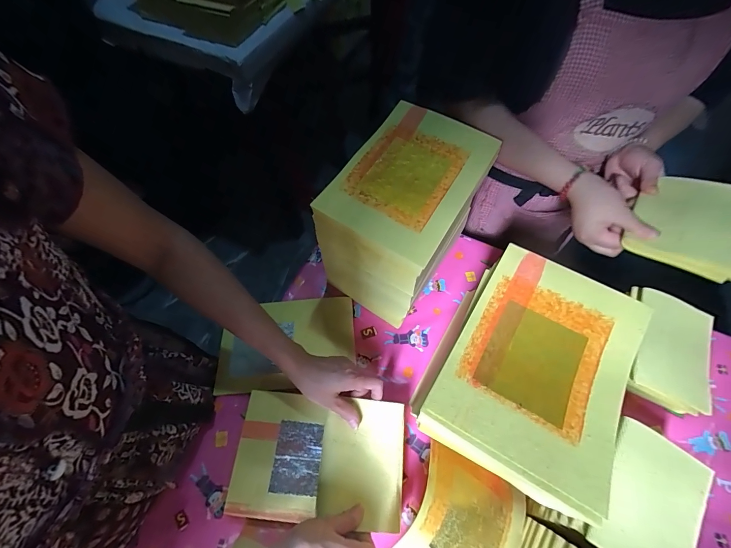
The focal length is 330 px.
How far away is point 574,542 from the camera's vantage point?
387 millimetres

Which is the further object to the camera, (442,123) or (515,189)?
(515,189)

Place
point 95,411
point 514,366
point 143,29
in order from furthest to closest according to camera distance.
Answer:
point 143,29 → point 514,366 → point 95,411

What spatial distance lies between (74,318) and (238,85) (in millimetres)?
846

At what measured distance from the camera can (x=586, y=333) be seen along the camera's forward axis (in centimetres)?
35.8

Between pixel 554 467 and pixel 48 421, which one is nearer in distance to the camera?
pixel 48 421

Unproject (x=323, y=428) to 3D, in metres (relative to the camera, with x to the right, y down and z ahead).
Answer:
(-0.061, 0.223, 0.483)

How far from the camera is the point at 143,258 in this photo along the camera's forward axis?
1.136ft

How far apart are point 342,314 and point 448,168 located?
303 millimetres

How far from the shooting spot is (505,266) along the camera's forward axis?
0.391 meters

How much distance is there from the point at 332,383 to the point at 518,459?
0.784 feet

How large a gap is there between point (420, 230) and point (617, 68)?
31.7 cm

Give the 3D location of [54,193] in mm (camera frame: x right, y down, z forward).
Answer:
(-232, -60, 249)

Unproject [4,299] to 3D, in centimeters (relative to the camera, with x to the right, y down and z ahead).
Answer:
(-21.1, 1.5, 19.5)

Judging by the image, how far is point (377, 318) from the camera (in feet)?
1.972

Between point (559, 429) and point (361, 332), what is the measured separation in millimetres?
336

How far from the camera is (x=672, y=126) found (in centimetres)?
52.3

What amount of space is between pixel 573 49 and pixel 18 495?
0.659 metres

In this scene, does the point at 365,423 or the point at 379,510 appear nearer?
the point at 379,510

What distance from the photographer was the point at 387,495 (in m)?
0.434

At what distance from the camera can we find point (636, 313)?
0.354 metres

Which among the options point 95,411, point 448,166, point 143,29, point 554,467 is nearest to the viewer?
point 95,411

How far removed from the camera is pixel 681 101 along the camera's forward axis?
19.34 inches
